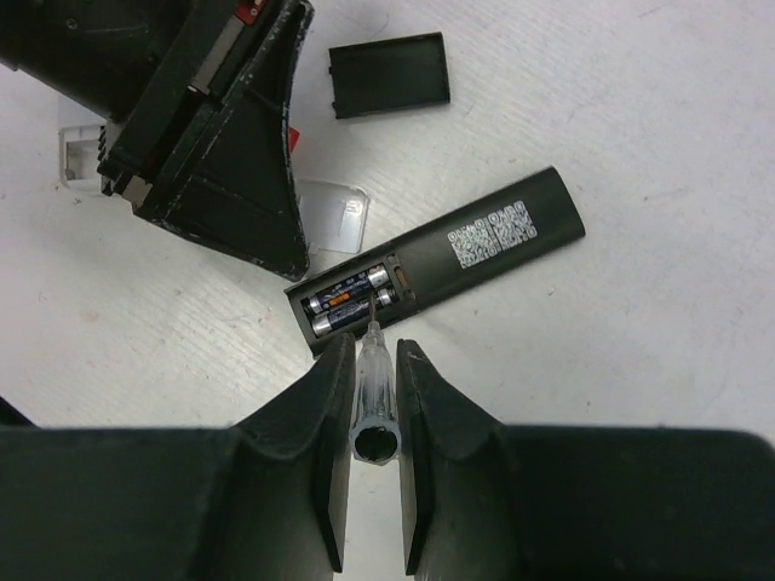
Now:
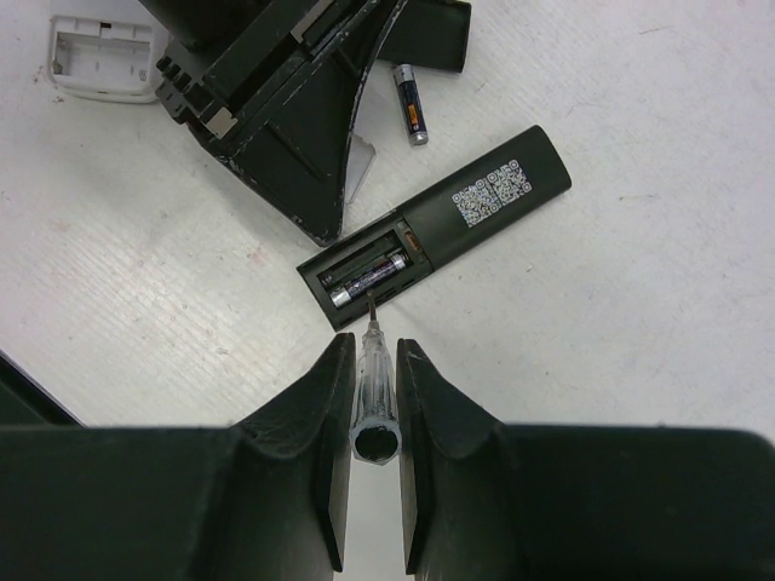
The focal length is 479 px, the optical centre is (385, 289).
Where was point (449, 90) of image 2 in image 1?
[437, 119]
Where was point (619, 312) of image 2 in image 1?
[663, 325]
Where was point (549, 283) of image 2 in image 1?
[576, 305]
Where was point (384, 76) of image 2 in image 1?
[368, 120]
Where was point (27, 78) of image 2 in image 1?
[50, 186]
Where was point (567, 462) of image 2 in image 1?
on the gripper
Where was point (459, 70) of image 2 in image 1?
[446, 100]
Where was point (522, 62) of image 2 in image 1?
[510, 75]
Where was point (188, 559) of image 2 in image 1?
on the gripper
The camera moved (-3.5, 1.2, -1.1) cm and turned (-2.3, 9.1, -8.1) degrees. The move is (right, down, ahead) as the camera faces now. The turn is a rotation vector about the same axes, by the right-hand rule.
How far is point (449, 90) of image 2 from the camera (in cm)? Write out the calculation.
Same point in image 1: (437, 119)
Lens distortion: small
Corrected for the turn = (437, 119) rotated by (2.3, -9.1, 8.1) degrees = (386, 102)
Disparity in x = 386 - 449 = -63 px
Pixels from centre = 386 - 385 = 1 px
Depth = (focal length * move right - pixels from centre * move ahead) / disparity = (479 * (-3.5) - 1 * (-1.1)) / (-63) = (-1676.5 - (-1.1)) / (-63) = -1675.4 / (-63) = 26.6 cm
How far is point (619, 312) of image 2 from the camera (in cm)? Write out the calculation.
Same point in image 1: (663, 325)
Lens distortion: small
Corrected for the turn = (663, 325) rotated by (2.3, -9.1, 8.1) degrees = (563, 335)
Disparity in x = 563 - 619 = -56 px
Pixels from centre = 563 - 385 = 178 px
Depth = (focal length * move right - pixels from centre * move ahead) / disparity = (479 * (-3.5) - 178 * (-1.1)) / (-56) = (-1676.5 - (-195.8)) / (-56) = -1480.7 / (-56) = 26.4 cm
